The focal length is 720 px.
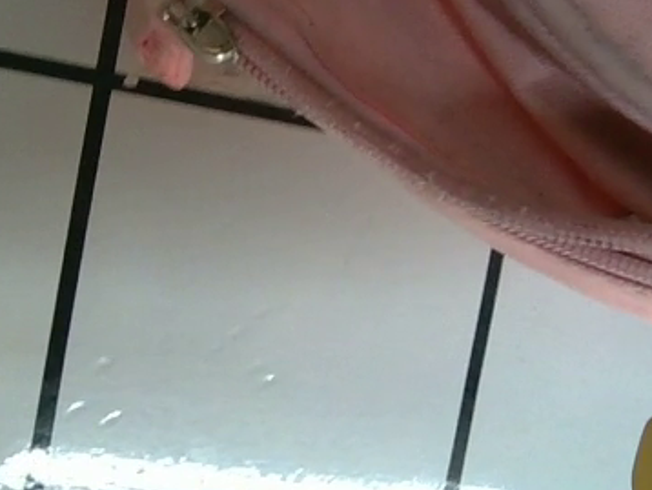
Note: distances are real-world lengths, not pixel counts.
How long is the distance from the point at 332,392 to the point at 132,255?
57mm

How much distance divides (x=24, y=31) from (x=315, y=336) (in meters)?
0.093

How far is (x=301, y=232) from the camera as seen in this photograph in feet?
0.544

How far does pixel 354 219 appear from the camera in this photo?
0.555 ft

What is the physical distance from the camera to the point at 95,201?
0.151 meters

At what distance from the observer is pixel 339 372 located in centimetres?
17.3

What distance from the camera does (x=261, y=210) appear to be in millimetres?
162

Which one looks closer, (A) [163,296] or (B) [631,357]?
(A) [163,296]

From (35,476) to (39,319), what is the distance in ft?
0.114

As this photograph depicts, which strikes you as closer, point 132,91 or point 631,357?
point 132,91

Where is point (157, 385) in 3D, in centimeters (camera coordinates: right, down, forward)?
(-3.8, 3.1, 16.1)

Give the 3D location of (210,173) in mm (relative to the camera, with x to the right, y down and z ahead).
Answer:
(-26, -16, 158)

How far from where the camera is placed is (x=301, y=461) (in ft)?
0.570

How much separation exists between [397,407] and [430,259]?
0.120 ft

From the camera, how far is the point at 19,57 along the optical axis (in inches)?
5.60

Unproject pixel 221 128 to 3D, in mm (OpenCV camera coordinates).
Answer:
(-23, -26, 157)

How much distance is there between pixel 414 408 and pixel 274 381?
36 millimetres

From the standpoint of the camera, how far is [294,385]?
0.560ft

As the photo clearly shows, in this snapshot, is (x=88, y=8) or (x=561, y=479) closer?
(x=88, y=8)

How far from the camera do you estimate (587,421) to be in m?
0.196

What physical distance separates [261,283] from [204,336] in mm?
17
